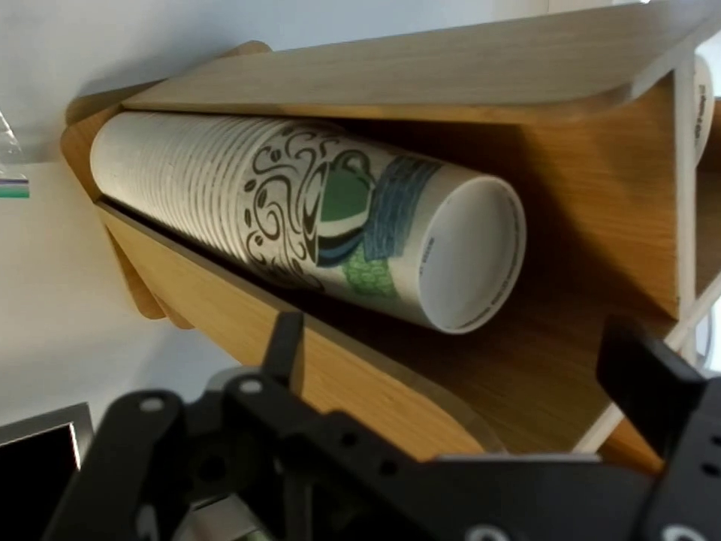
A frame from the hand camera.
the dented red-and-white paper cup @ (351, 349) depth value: no dented red-and-white paper cup in view
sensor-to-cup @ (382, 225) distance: 19.5 cm
